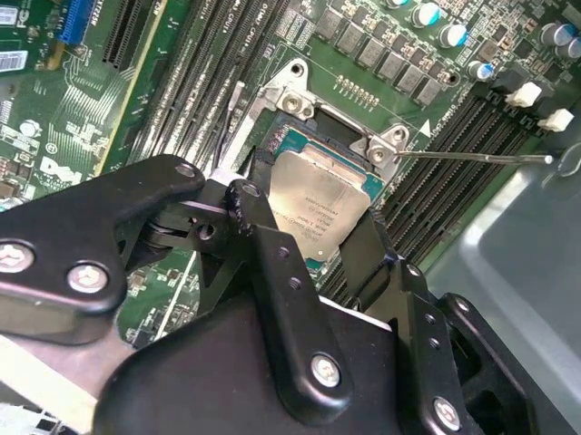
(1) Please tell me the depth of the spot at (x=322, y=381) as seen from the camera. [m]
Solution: That's 0.061 m.
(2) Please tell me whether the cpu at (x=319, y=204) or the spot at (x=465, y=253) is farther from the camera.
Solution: The spot at (x=465, y=253), I'd say.
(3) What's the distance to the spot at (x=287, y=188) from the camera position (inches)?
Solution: Depth: 5.7 in.
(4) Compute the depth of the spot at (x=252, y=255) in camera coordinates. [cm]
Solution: The depth is 8.6 cm.
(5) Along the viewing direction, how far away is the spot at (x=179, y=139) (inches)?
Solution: 6.5 in from the camera.
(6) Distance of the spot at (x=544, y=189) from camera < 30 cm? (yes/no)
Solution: yes
